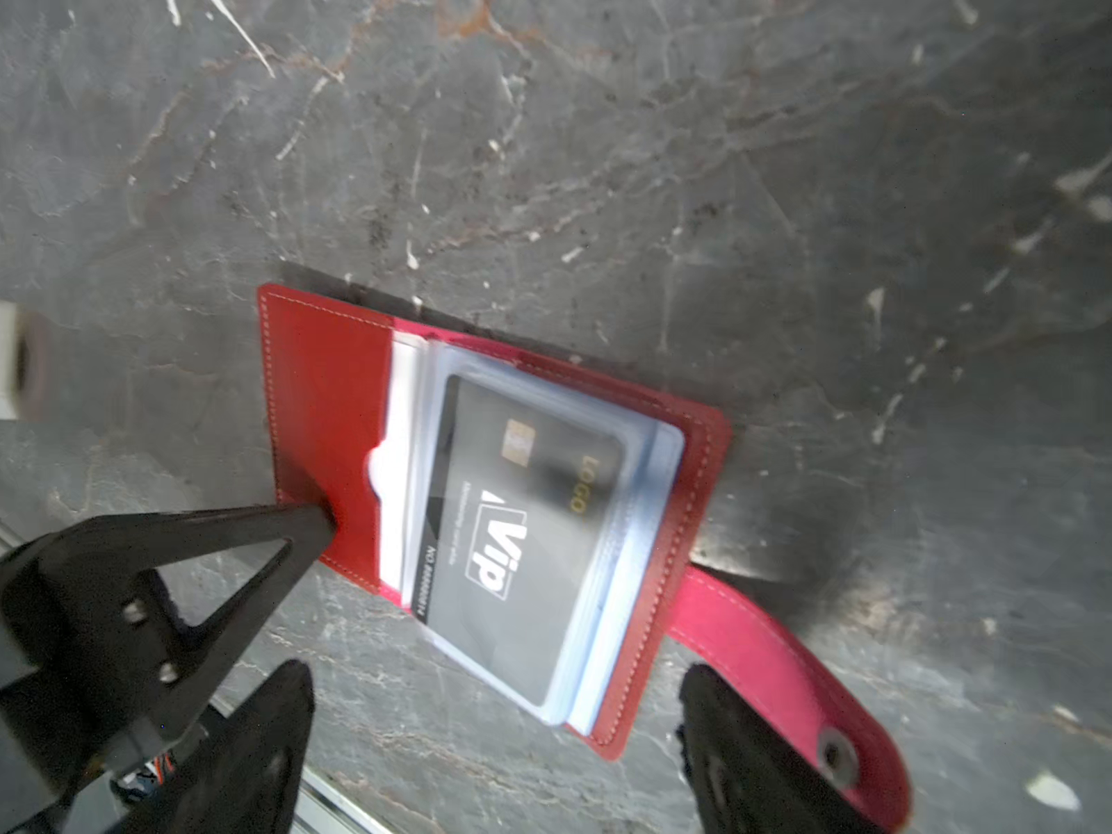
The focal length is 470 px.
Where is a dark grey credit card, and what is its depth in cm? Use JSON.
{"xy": [524, 473], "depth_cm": 13.0}
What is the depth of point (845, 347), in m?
0.100
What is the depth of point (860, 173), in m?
0.093
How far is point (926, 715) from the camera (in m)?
0.107
